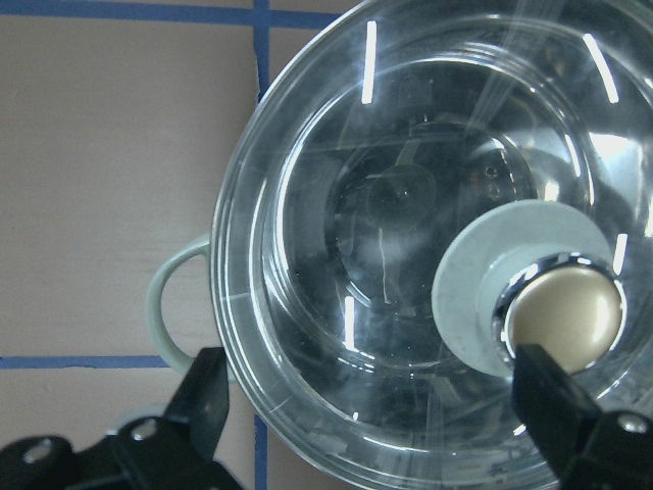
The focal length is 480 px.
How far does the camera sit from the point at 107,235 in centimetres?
32.4

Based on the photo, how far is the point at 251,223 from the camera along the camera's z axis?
0.201 m

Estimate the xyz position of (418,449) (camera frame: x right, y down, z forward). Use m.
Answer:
(0.043, 0.105, 0.243)

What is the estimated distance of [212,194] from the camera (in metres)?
0.323

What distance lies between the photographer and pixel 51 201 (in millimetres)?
315

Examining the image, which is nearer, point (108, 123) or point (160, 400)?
point (108, 123)

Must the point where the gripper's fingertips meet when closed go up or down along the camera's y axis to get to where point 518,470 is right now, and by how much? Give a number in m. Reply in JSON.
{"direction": "down", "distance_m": 0.074}

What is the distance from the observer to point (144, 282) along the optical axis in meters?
0.335

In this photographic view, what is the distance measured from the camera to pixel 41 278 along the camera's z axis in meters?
0.328

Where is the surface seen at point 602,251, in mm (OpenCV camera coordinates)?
(97, 3, 173)

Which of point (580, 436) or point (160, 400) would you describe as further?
point (160, 400)

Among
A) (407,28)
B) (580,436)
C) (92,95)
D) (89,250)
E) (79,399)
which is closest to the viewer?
(580,436)

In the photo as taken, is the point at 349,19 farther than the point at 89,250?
No

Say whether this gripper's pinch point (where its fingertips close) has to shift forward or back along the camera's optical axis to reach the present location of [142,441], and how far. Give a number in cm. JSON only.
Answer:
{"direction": "back", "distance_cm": 6.4}

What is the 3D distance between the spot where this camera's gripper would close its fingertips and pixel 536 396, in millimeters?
53

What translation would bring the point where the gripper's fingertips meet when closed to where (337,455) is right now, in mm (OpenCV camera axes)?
(-10, 63, 69)

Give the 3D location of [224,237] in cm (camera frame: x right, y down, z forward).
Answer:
(-4.5, -0.2, 19.6)

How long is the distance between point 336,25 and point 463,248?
9.2 centimetres

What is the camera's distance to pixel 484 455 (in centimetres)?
24.2

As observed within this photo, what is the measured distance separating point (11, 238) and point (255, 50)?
205 millimetres

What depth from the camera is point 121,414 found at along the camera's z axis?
362mm

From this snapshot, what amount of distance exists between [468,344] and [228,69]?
0.226 meters

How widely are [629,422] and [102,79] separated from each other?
318 mm

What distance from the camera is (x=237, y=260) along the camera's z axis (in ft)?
0.664

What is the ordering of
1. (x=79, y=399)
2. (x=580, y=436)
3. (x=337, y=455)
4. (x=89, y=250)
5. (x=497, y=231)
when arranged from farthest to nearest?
(x=79, y=399), (x=89, y=250), (x=337, y=455), (x=497, y=231), (x=580, y=436)

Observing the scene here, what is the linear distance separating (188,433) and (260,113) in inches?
4.53

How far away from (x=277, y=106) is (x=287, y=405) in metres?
0.134
